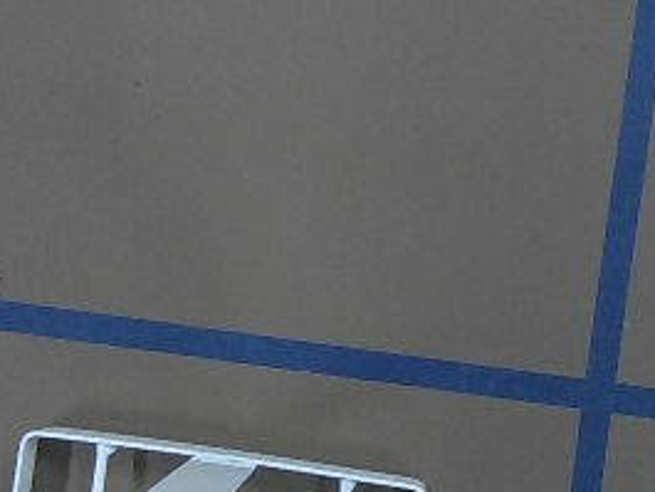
[INFO] depth reading for the spot at pixel (58, 357): 39 centimetres
[INFO] spatial distance the spot at pixel (58, 357) to the spot at pixel (176, 186): 7 centimetres
[INFO] the spot at pixel (194, 475) depth: 34 centimetres
[INFO] the spot at pixel (562, 285) z distance from camera: 37 centimetres
[INFO] the spot at pixel (169, 344) distance from lens: 38 centimetres
[INFO] the spot at pixel (105, 315) range from camera: 39 centimetres
[INFO] the spot at pixel (562, 285) distance from the spot at pixel (194, 475): 13 centimetres
